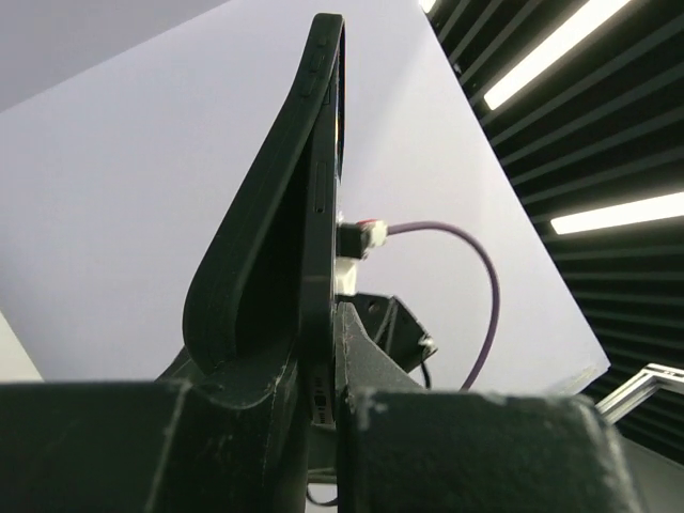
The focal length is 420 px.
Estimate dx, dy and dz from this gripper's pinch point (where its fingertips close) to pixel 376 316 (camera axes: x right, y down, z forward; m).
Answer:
(0.026, 0.015, 0.093)

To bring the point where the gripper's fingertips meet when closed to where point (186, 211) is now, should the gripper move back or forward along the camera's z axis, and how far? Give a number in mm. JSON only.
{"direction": "forward", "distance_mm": 597}

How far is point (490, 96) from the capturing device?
2.83 meters

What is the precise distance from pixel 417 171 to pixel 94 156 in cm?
59.2

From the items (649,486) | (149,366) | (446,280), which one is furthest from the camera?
(649,486)

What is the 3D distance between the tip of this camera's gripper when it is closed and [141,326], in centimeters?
67.3

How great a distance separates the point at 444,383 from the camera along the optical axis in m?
0.84

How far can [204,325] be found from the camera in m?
0.09

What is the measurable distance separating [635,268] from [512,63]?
140.9 centimetres

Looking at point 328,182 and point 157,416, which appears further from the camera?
point 328,182

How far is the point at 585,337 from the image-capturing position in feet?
2.96

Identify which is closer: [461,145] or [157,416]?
[157,416]

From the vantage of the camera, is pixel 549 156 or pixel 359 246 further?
pixel 549 156

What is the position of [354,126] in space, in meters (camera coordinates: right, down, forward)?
(0.028, -0.260, 0.813)

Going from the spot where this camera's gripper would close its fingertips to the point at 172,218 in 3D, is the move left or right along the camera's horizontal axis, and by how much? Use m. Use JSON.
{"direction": "left", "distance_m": 0.291}

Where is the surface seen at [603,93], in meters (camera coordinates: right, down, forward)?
(1.331, -0.847, 2.098)

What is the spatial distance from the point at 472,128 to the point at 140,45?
652 mm

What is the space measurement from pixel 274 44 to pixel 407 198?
38.7 centimetres

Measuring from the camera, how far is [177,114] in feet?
2.47

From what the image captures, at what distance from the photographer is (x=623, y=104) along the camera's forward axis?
201.6 cm

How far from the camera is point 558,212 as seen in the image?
9.117 ft

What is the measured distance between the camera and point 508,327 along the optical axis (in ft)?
2.84

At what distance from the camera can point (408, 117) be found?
2.740 ft

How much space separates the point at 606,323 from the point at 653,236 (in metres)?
0.87

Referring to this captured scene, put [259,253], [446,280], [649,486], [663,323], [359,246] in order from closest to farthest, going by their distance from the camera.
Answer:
1. [259,253]
2. [359,246]
3. [446,280]
4. [663,323]
5. [649,486]

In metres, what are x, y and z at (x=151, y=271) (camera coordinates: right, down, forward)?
(-0.329, 0.019, 0.730)

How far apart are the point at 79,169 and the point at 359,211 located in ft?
1.64
